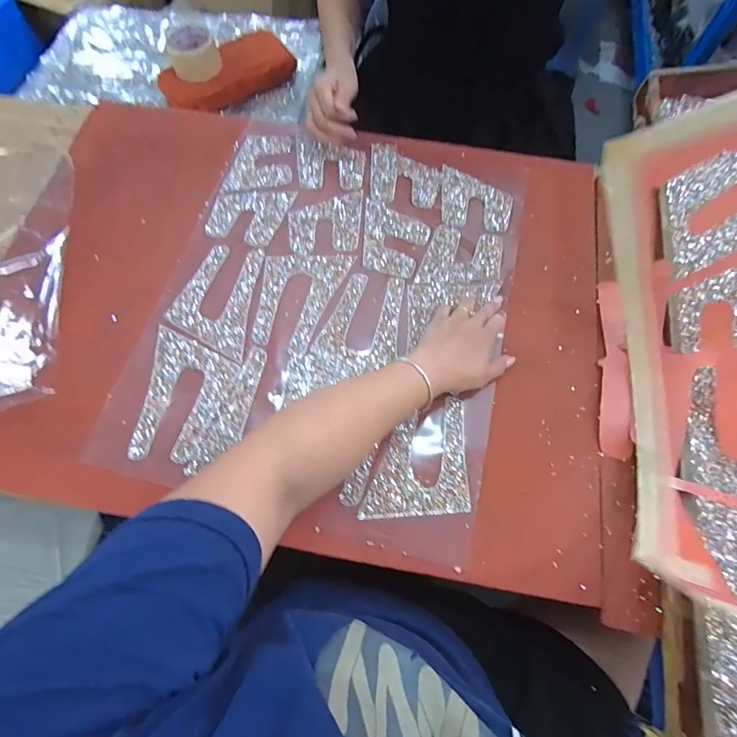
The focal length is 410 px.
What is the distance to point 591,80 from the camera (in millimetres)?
1713

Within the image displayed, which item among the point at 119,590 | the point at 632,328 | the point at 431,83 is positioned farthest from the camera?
the point at 431,83

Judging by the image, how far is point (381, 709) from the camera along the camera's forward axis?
0.241 m

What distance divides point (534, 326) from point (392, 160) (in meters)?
0.328

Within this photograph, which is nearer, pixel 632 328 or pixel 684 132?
pixel 684 132

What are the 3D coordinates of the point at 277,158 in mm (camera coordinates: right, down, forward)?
(-138, -317, 614)

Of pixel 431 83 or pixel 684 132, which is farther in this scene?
pixel 431 83

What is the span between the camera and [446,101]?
0.742 meters

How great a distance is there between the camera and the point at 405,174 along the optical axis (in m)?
0.605

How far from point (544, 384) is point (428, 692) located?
0.346 metres

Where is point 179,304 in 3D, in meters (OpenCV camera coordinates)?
(-0.243, -0.082, 0.521)

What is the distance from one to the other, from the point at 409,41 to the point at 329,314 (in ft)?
1.776

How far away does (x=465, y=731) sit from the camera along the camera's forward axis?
22.9cm

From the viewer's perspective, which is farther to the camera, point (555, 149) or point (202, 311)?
point (555, 149)

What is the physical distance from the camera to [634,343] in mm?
473

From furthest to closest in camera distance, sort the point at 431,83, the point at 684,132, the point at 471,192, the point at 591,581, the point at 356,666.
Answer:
the point at 431,83, the point at 471,192, the point at 591,581, the point at 684,132, the point at 356,666

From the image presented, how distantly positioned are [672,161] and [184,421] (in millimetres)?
560

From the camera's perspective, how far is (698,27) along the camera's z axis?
1.340 m

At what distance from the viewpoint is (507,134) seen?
0.741 m

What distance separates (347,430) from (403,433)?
0.154 m

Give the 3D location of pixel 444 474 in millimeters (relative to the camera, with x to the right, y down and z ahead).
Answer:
(84, 118, 452)

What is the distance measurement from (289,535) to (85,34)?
3.674 ft

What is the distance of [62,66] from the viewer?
84.3 centimetres
